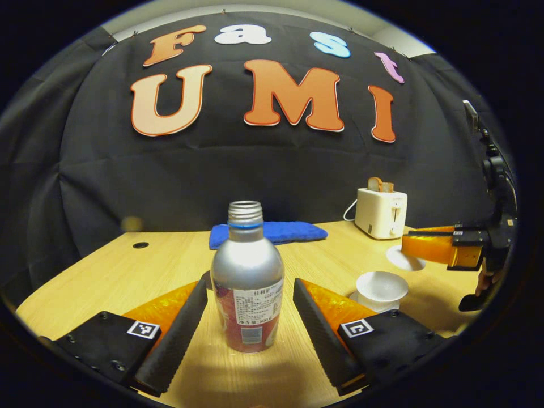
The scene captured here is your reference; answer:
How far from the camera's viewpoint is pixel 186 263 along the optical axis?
33.2 centimetres

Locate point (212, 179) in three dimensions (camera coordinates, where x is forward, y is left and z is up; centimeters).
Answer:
(49.4, 17.0, 8.1)

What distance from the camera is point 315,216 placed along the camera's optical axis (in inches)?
24.48

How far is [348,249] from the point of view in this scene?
410 mm

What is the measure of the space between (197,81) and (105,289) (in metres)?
0.650

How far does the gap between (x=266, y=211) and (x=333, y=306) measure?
0.473 meters

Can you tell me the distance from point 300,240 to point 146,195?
48.2cm

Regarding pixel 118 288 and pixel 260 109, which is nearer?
pixel 118 288

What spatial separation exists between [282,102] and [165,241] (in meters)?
0.576

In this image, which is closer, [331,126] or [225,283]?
[225,283]

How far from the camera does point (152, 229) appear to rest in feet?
1.618

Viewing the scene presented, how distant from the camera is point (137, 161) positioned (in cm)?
42.4

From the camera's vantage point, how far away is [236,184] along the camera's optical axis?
0.513 metres

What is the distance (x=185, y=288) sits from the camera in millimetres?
110

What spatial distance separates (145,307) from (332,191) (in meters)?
0.627

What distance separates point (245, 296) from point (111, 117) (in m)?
0.698

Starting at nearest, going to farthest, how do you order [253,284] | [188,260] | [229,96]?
[253,284], [188,260], [229,96]

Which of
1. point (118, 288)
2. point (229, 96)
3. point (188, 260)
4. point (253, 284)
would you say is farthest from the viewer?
point (229, 96)

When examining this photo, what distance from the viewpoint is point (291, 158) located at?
531 mm

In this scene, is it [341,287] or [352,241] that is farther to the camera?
[352,241]

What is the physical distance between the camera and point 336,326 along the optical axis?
73 mm

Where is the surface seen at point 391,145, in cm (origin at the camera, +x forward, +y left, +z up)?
(60.5, -51.2, 27.4)

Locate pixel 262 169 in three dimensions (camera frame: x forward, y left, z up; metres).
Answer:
(0.518, 0.026, 0.113)
